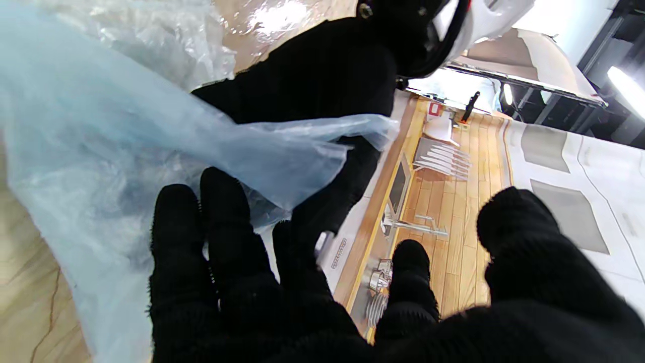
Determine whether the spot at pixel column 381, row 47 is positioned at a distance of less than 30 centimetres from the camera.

Yes.

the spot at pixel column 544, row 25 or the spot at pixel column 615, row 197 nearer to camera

The spot at pixel column 615, row 197.

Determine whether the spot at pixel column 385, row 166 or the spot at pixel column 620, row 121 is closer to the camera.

The spot at pixel column 385, row 166.

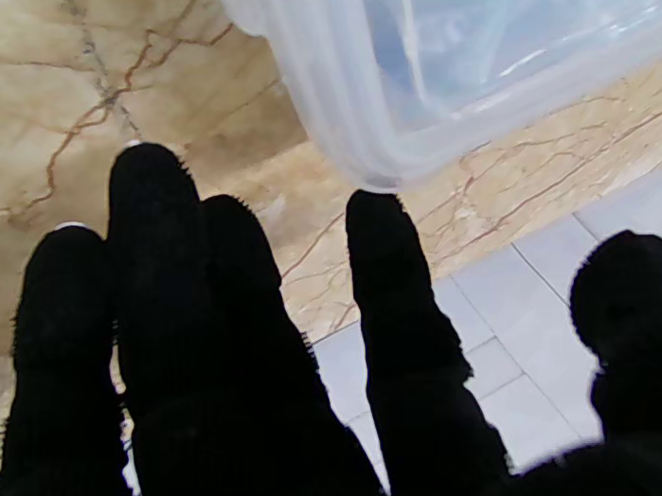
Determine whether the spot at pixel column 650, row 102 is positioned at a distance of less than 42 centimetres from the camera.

Yes.

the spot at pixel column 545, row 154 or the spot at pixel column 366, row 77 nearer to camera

The spot at pixel column 366, row 77.

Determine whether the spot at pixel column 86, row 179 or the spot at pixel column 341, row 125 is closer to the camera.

The spot at pixel column 341, row 125.

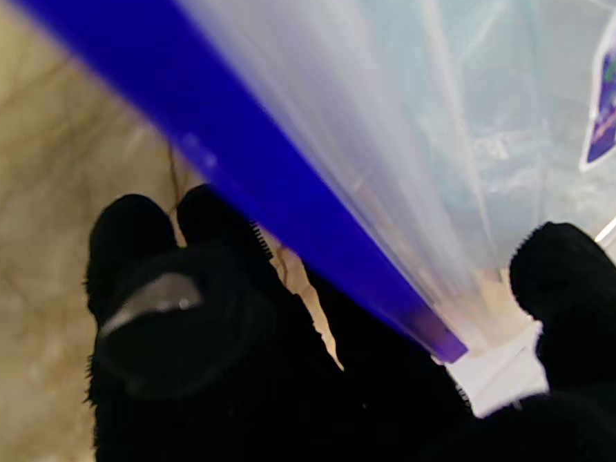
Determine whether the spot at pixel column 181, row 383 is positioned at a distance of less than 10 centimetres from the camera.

Yes.

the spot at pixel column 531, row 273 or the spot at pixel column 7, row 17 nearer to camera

The spot at pixel column 7, row 17.

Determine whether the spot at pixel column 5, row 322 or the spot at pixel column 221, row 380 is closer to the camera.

The spot at pixel column 221, row 380.

